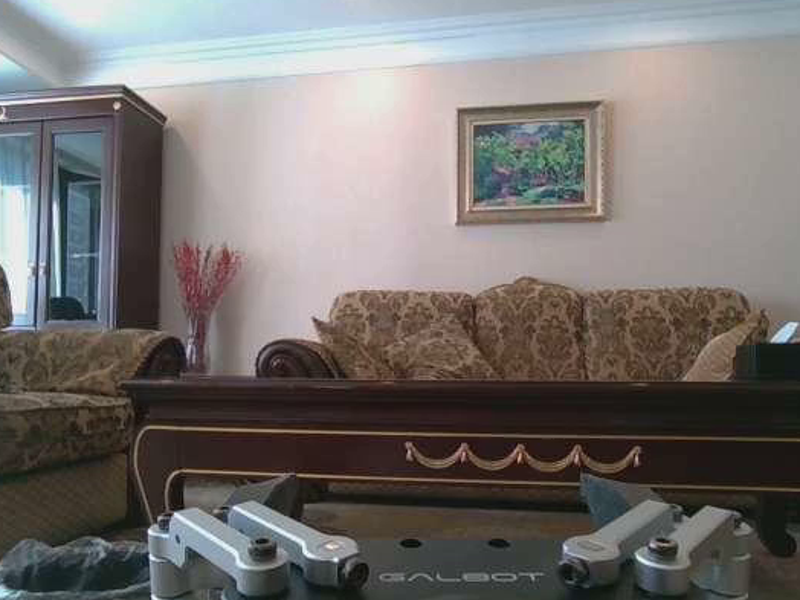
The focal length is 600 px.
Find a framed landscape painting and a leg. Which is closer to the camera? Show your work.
Framed landscape painting: pixel (532, 161), depth ≈ 316.6 cm
Leg: pixel (776, 519), depth ≈ 167.3 cm
Comparison: 167.3 < 316.6
Closer to the camera: leg
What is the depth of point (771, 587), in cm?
141.5
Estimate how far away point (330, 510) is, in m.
2.220
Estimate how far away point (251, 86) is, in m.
3.458
